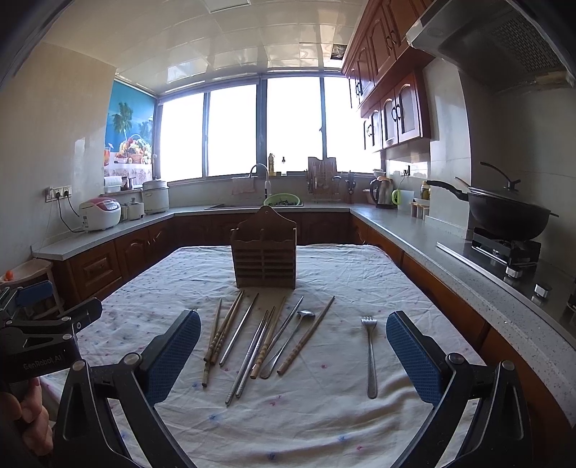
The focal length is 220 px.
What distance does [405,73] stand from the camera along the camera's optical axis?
848 mm

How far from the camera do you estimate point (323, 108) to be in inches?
80.01

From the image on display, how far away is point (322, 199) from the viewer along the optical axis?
1.96 meters

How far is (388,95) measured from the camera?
1.19 meters

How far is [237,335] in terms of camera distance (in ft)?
1.11

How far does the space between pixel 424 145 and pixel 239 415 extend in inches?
58.51

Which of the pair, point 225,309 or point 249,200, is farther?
point 249,200

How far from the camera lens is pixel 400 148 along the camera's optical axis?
1.56 m

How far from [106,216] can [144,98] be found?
1.74m

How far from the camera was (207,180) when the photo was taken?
214.5 cm

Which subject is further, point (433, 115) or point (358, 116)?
point (358, 116)

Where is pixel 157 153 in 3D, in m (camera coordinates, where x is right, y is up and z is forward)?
(-1.651, 1.142, 2.170)

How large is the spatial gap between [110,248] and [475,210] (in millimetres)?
1674

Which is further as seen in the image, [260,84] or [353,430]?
[260,84]

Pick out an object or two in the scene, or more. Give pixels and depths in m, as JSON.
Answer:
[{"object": "wooden holder", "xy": [265, 257], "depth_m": 0.494}, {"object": "table", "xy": [324, 425], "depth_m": 0.181}, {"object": "lone fork", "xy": [370, 355], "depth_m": 0.286}, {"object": "chopsticks", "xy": [250, 350], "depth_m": 0.305}]

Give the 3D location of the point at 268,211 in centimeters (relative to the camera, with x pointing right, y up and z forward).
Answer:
(-5.8, 8.6, 53.0)

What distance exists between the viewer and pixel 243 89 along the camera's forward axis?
201.1 centimetres

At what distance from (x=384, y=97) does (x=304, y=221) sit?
114.7 cm
